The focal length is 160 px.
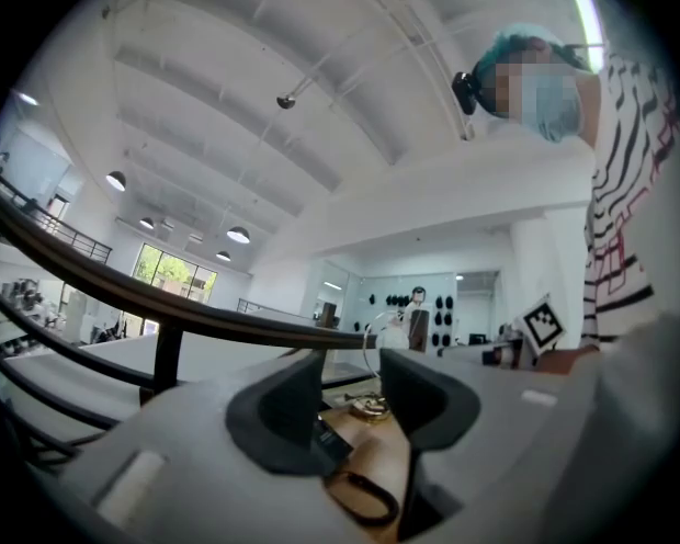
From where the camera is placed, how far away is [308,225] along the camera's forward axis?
402.6 cm

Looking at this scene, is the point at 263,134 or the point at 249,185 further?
the point at 249,185

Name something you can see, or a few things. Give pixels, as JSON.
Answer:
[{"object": "telephone", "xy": [330, 435]}]

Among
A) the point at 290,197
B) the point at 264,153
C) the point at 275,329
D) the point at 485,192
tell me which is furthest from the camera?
the point at 290,197

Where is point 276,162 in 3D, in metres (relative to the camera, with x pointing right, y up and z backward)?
(-1.455, 2.494, -3.266)

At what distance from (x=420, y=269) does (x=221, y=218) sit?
20.934 ft

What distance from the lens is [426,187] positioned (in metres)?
2.06

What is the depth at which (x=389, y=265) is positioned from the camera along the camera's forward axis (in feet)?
15.03

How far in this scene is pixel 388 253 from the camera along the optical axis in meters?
4.68

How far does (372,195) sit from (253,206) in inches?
142.23

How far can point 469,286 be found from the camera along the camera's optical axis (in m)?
3.83

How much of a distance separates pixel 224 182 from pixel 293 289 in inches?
135.80

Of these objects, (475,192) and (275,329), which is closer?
(275,329)

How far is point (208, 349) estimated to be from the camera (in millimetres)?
1393

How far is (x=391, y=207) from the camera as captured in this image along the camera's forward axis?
2404mm

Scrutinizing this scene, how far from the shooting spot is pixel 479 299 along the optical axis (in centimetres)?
364.3

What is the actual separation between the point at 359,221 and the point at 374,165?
140.5 centimetres

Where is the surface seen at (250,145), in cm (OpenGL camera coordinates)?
(-195.2, 273.7, -282.7)
